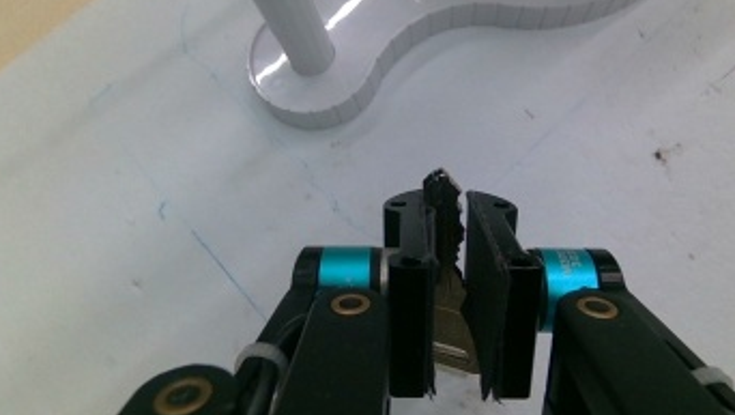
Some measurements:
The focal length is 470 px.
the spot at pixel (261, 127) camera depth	21.9 centimetres
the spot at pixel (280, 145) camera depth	21.6 centimetres
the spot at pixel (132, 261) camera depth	21.3 centimetres
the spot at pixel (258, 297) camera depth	20.2 centimetres
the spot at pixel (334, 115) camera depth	20.6 centimetres
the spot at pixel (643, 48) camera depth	20.2 centimetres
